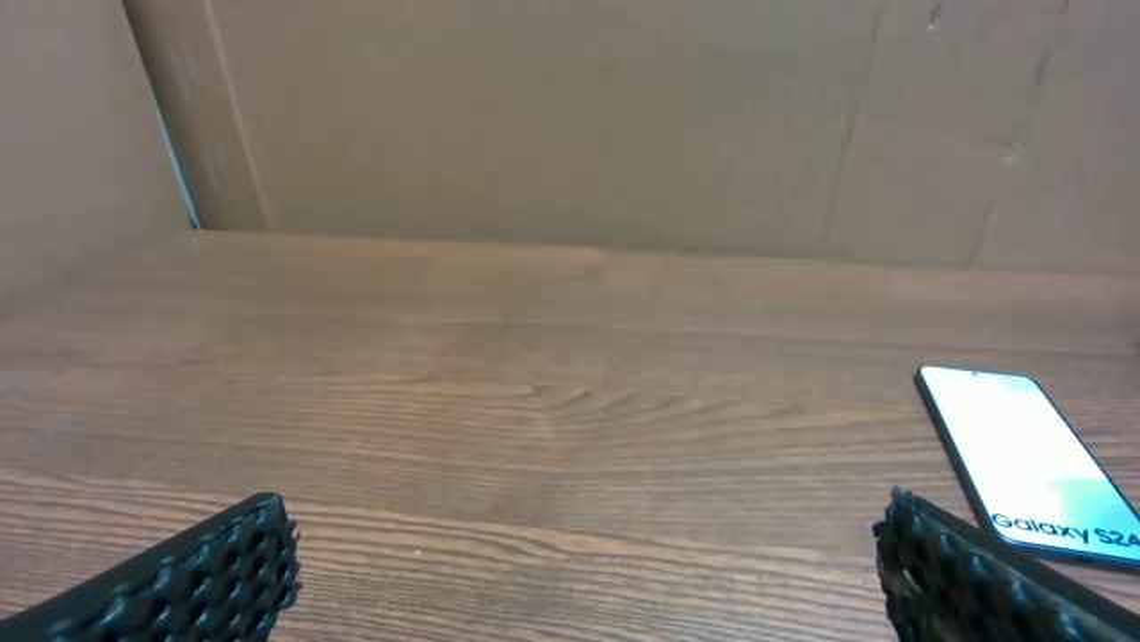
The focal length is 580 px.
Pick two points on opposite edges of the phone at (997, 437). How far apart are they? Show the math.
True size ≈ 15.4 cm
Edges: (944, 367), (1093, 563)
Size in pixels = √((1093 − 944)² + (563 − 367)²) = 246 px
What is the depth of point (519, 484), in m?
0.330
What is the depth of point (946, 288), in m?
0.536
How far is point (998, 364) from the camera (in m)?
0.429
